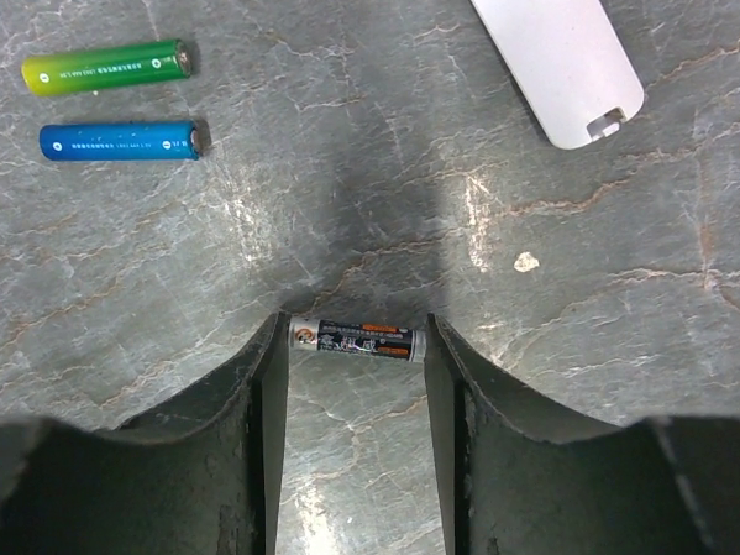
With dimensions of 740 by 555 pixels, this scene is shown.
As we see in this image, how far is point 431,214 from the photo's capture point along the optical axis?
14.4cm

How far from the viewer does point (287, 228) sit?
0.15m

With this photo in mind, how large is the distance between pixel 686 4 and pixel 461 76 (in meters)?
0.06

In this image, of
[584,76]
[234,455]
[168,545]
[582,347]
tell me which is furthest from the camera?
[582,347]

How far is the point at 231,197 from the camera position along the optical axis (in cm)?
14.4

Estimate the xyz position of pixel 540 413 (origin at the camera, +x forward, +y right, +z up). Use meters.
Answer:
(0.078, 0.028, -0.022)

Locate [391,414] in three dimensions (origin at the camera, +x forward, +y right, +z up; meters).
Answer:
(0.162, 0.007, -0.046)

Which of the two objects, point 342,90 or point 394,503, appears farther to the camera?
point 394,503

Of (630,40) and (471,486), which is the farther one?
(630,40)

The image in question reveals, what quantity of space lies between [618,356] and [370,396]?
0.08 metres

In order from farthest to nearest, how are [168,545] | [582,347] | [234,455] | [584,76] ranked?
1. [582,347]
2. [584,76]
3. [234,455]
4. [168,545]

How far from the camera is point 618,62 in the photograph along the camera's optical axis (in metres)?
0.12

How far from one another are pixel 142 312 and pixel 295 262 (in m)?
0.05

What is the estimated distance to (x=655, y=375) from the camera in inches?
6.16

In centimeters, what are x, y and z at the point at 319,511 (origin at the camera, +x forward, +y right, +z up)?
(17.3, -1.8, -8.3)

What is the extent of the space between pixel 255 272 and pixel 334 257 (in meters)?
0.03

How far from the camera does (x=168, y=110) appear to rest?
137 mm

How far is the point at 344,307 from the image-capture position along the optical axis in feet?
0.50

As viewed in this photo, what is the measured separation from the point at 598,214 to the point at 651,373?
57 mm

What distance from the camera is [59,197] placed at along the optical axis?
14.4cm

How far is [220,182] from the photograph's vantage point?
5.61 inches

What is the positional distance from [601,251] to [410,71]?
7.8 cm

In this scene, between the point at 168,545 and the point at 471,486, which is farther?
the point at 471,486
